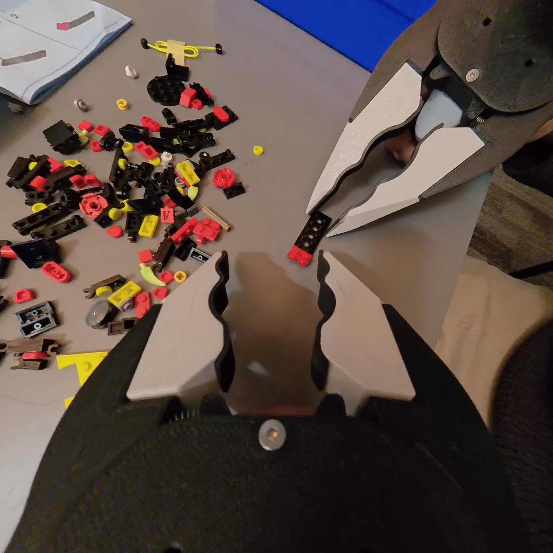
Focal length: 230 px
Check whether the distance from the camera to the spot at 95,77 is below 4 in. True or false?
false
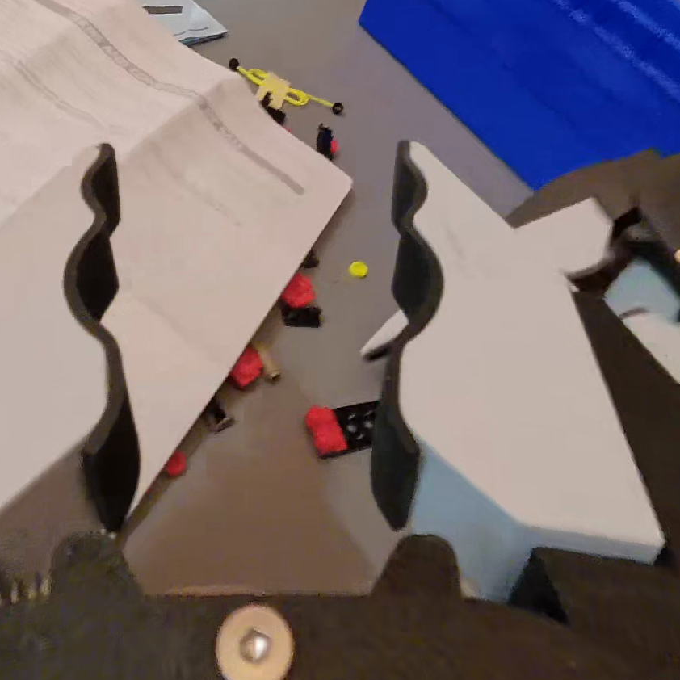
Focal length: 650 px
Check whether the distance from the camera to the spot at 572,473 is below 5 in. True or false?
true
